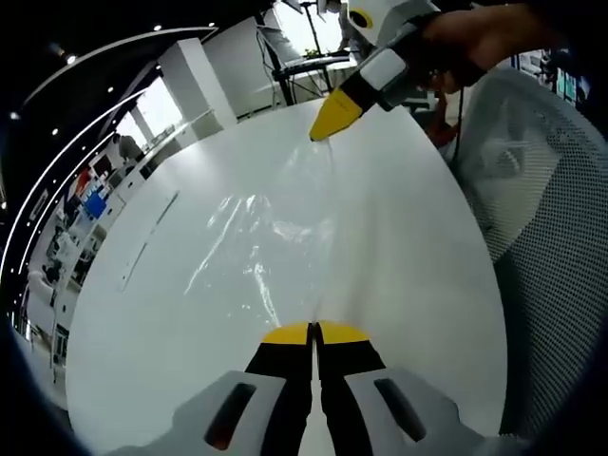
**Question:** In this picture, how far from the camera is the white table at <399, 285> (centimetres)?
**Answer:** 15.1

